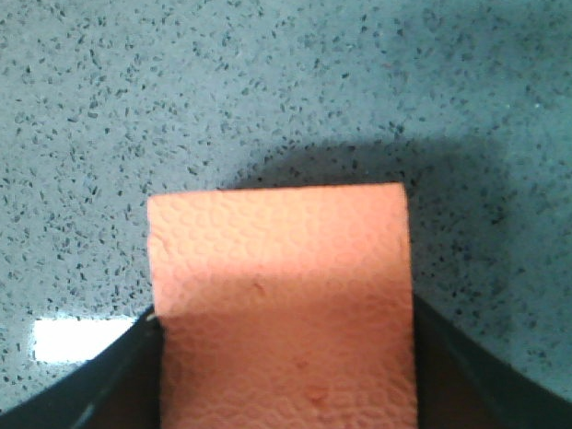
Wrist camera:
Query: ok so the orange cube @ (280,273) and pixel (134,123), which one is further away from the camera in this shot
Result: pixel (134,123)
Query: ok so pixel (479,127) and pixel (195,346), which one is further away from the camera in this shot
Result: pixel (479,127)
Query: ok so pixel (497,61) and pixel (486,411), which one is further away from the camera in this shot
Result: pixel (497,61)
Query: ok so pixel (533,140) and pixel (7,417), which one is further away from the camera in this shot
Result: pixel (533,140)
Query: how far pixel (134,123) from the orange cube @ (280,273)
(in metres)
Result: 0.104
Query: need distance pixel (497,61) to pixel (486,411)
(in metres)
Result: 0.135
